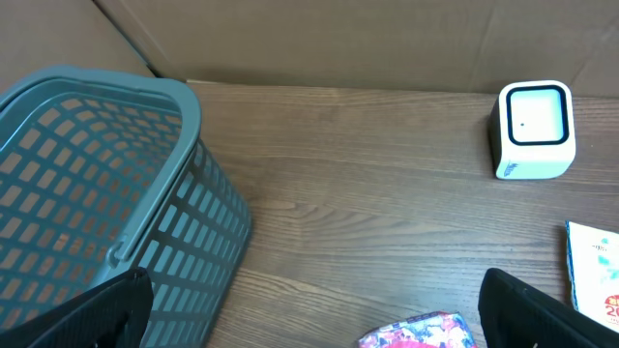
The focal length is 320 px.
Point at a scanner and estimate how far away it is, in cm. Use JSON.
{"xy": [535, 130], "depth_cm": 43.0}
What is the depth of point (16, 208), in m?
0.407
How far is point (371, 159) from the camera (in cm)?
54.6
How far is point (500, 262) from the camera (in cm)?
43.0
